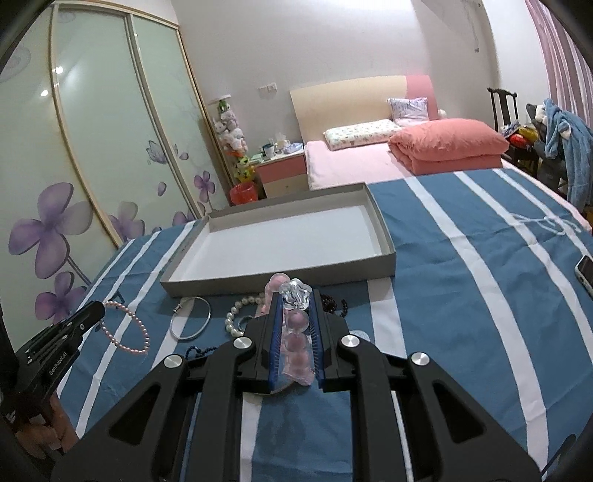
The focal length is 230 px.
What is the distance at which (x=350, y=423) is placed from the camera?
5.31 inches

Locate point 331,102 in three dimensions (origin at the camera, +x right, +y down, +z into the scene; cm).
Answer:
(33.3, -130.5, 187.1)

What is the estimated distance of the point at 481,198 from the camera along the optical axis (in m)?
0.315

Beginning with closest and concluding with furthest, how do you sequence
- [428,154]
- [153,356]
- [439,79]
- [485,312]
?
1. [485,312]
2. [153,356]
3. [428,154]
4. [439,79]

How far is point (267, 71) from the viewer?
1.749 metres

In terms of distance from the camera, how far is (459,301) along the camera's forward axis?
0.190m

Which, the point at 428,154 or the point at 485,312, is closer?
the point at 485,312

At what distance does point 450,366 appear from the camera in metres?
0.143

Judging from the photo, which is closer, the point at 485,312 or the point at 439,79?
the point at 485,312

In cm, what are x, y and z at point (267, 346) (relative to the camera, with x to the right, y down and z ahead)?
(-1.0, 3.6, 7.1)

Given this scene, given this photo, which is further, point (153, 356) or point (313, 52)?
point (313, 52)

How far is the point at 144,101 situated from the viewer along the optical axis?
111.2 cm

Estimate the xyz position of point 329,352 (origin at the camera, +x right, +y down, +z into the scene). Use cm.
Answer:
(1.1, 3.7, 6.9)

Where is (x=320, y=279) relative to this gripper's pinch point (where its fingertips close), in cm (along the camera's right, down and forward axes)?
(2.6, 0.7, 12.5)

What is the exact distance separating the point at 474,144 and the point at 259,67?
194.8cm

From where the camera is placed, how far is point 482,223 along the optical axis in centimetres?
26.6

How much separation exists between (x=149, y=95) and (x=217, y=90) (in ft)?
3.014

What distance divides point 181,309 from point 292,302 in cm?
24.7

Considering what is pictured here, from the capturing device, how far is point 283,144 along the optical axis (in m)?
2.046

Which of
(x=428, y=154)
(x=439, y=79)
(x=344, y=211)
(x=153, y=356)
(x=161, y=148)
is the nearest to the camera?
(x=153, y=356)

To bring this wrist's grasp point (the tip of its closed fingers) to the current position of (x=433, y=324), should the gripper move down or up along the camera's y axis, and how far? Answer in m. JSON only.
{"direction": "down", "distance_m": 0.045}

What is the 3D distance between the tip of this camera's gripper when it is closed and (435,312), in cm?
15.7

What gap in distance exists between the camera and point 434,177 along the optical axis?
417 millimetres

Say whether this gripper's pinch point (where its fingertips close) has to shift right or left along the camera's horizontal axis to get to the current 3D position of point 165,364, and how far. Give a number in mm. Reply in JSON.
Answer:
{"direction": "left", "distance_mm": 43}

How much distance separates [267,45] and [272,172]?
132.3cm

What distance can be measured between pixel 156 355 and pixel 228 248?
0.218 m

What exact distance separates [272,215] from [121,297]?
35.6 cm
